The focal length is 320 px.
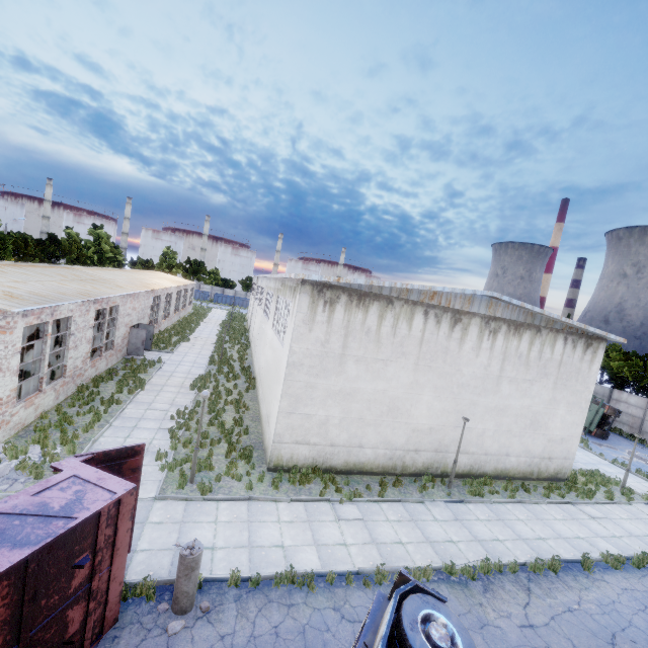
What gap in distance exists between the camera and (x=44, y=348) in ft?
45.6

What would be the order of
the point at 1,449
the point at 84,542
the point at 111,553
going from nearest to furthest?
the point at 84,542, the point at 111,553, the point at 1,449

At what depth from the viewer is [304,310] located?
41.7 feet

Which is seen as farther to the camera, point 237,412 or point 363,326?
point 237,412

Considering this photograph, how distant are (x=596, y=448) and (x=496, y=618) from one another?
73.1 ft

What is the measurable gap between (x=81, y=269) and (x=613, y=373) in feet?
165

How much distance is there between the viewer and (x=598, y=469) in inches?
797

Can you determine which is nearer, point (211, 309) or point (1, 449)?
point (1, 449)

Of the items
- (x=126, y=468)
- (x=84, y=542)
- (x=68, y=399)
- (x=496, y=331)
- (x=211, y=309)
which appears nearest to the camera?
(x=84, y=542)

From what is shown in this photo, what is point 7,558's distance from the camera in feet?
15.0

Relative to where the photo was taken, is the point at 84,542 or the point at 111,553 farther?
the point at 111,553

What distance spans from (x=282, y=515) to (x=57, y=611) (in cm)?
656

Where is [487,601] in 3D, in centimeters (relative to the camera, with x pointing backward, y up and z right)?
(-909, -780, 459)

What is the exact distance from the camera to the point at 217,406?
18.7m

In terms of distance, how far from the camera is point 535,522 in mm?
13234

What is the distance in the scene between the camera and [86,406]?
15.9 metres

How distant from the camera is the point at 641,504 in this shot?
53.9ft

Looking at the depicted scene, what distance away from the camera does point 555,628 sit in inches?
342

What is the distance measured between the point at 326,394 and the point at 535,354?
10.6m

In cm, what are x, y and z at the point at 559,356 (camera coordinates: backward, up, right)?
(-1622, -165, 1178)

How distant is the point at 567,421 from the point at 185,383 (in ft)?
73.6

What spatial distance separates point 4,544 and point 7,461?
844 centimetres

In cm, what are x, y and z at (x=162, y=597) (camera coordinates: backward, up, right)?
(-754, -638, -376)
